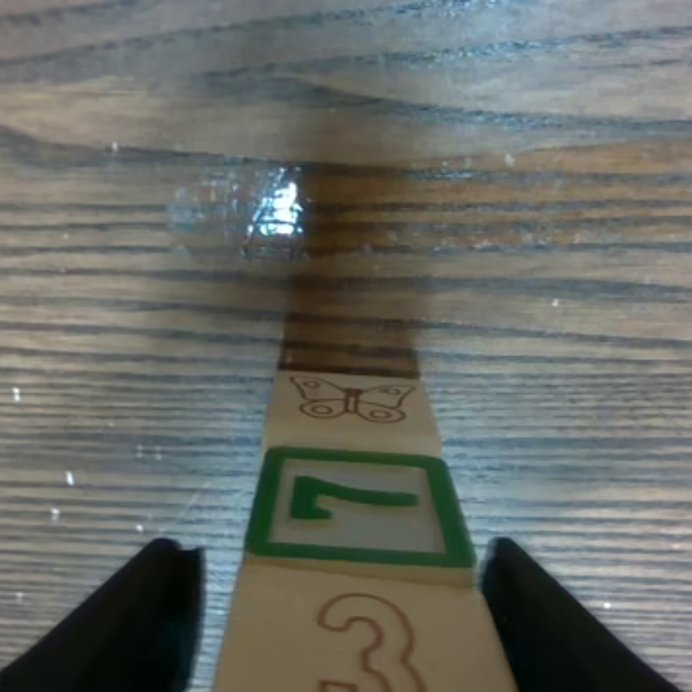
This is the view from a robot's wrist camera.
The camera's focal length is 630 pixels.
> The tower at <356, 510> - up or down from the gripper axis in the wrist image?
(a) up (b) down
(a) up
